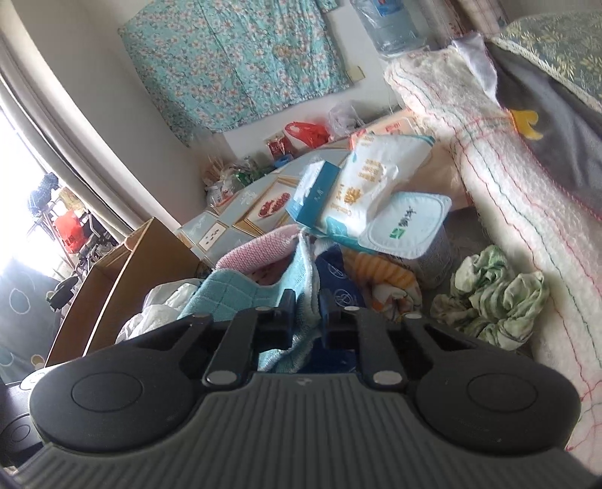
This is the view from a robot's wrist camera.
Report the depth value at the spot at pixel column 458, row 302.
16.6 cm
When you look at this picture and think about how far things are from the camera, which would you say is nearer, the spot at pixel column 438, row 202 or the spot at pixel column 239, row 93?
the spot at pixel column 438, row 202
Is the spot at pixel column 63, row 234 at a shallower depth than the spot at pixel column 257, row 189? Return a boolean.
false
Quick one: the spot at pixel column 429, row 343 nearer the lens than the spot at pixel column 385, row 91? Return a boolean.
true
